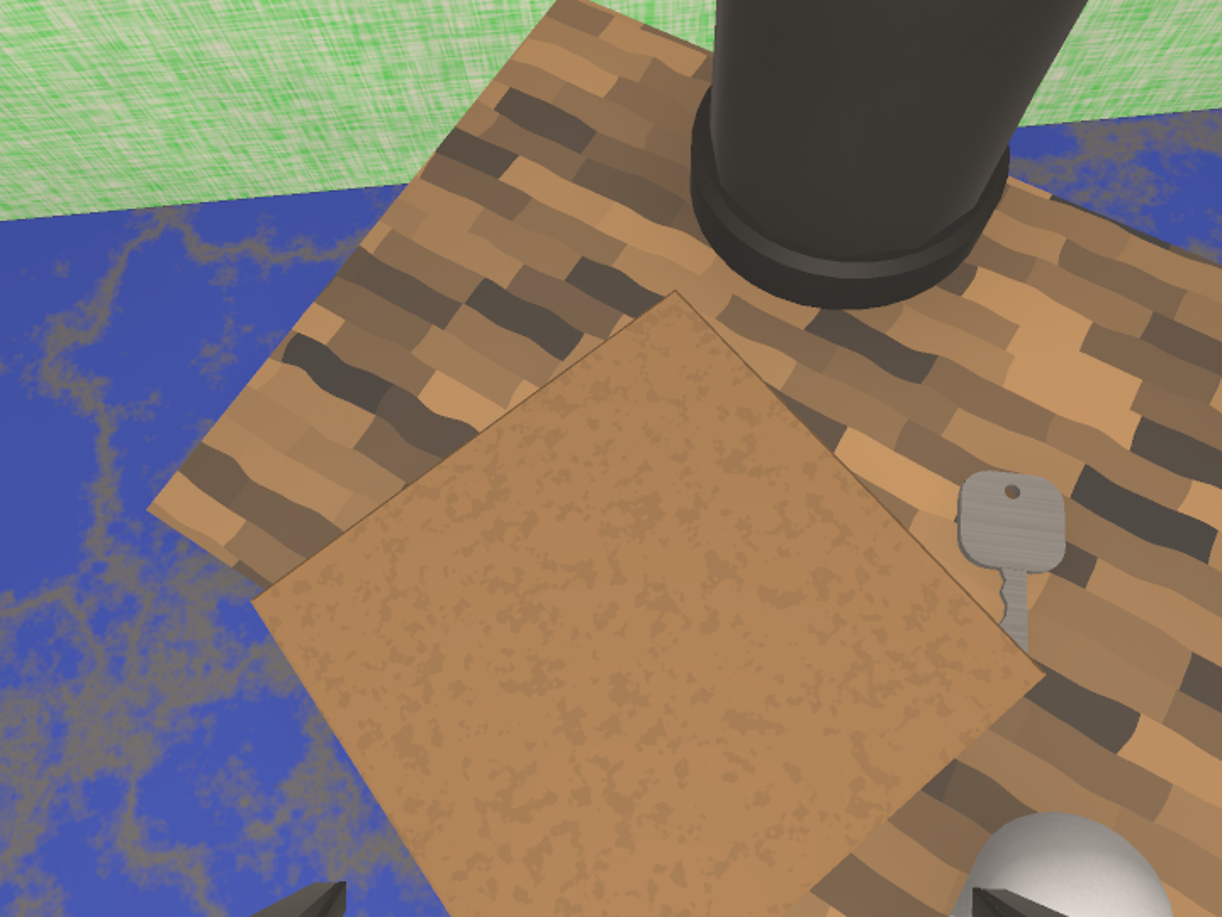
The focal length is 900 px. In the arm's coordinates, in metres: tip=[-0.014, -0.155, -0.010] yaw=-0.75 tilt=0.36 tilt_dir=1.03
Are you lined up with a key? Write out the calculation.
Key: at (1012, 535)
Going straight down, the gripper lands at: (660, 894)
Offset right in the picture ≈ 0.090 m
Offset up in the picture ≈ 0.078 m
Picture right, in the arm's axes = (cos(yaw), sin(yaw)) = (cos(-0.75), sin(-0.75)) = (0.732, -0.682)
Picture up, in the arm's axes = (-sin(yaw), cos(yaw)) = (0.682, 0.732)
Move = offset right · picture right + offset up · picture up = 0.090 · (0.732, -0.682) + 0.078 · (0.682, 0.732) = (0.119, -0.004) m
Goal = tip + move = (-0.014, -0.155) + (0.119, -0.004) = (0.105, -0.159) m
Length of the move = √(0.119² + (-0.004)²) = 0.119 m
Lined up (within 0.02 m)? 0.119 ≥ 0.02, so no
